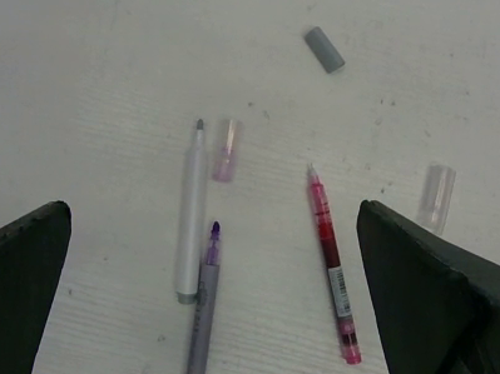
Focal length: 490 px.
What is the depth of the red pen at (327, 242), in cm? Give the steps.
True span: about 12.2 cm
Edges: (311, 165), (353, 363)
Span in pixels = sqrt((353 - 311)^2 + (363 - 165)^2) = 202 px
Depth = focal length * true span / span in pixels = 490 * 12.2 / 202 = 29.6 cm
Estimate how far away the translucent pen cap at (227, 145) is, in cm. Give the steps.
True span: about 4.0 cm
Edges: (221, 180), (232, 118)
Span in pixels = sqrt((232 - 221)^2 + (180 - 118)^2) = 63 px
Depth = focal length * true span / span in pixels = 490 * 4.0 / 63 = 31.1 cm
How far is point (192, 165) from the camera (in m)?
0.303
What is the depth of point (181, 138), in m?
0.308
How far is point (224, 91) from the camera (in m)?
0.314
